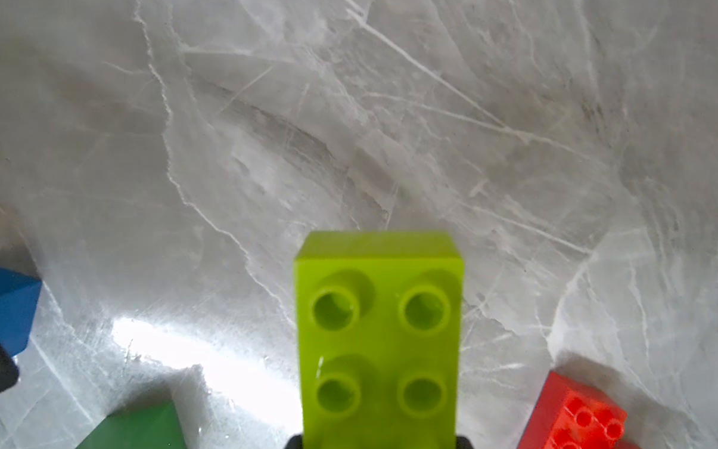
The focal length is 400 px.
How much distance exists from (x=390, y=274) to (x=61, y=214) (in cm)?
17.2

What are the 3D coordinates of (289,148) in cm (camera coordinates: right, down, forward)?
(-3.0, -3.1, 18.1)

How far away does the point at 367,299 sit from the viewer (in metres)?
0.074

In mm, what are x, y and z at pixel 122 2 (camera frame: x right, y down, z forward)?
(-97, -85, 172)

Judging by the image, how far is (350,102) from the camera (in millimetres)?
179

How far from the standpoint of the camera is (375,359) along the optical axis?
0.250ft

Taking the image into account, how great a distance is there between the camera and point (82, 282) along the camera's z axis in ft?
0.606

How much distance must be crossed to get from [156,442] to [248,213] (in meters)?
0.098

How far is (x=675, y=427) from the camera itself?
8.01 inches

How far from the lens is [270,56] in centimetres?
17.6

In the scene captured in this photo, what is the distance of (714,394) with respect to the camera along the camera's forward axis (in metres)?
0.202

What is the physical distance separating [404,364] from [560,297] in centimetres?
14.8

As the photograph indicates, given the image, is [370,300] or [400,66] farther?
[400,66]

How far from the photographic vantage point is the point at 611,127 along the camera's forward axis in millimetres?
184

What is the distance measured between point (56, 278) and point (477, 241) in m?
0.190

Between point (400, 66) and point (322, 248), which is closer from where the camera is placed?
point (322, 248)

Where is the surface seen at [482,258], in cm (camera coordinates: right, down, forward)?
(5.9, 1.5, 18.9)

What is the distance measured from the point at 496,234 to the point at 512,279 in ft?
0.074

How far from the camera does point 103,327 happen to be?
187 mm

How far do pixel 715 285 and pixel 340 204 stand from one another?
19.3 centimetres

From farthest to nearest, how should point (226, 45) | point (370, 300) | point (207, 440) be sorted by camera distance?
point (207, 440) → point (226, 45) → point (370, 300)

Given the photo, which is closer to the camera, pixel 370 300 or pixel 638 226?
pixel 370 300

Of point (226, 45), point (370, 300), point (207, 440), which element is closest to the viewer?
point (370, 300)
